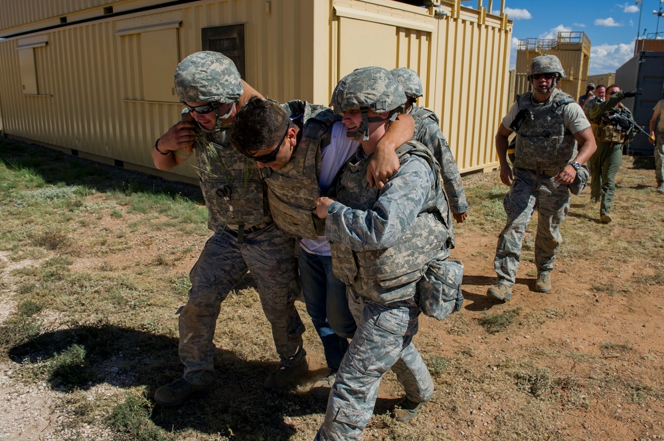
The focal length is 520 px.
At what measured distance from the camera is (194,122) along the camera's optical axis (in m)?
2.74

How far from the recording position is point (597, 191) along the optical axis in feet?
25.8

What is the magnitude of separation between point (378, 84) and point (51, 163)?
10.4 m

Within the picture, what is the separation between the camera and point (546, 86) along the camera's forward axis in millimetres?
4316

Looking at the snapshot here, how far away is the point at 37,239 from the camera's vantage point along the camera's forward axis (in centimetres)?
564

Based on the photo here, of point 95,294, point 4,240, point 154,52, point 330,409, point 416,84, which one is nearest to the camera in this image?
point 330,409

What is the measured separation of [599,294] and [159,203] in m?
5.52

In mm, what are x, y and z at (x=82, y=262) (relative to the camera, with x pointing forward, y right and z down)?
(5133, -2444, 410)

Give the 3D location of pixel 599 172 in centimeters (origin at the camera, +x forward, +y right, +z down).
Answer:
(768, 393, -71)

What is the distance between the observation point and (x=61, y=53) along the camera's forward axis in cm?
1112

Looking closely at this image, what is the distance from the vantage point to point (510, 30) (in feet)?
33.4

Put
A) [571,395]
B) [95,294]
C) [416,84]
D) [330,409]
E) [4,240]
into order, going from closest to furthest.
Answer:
[330,409], [571,395], [416,84], [95,294], [4,240]

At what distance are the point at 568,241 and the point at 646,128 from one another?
31.9 feet

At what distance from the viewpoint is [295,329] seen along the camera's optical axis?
3.06 metres

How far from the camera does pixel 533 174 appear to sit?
14.9ft

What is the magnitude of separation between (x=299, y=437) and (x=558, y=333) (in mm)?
2190

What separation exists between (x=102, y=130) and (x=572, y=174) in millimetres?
9007

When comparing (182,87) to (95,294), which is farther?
(95,294)

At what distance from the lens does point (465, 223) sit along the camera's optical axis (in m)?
6.82

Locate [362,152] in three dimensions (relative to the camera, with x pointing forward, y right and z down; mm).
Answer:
(2254, 130, -292)

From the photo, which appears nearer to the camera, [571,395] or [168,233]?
[571,395]

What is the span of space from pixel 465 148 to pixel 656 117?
128 inches
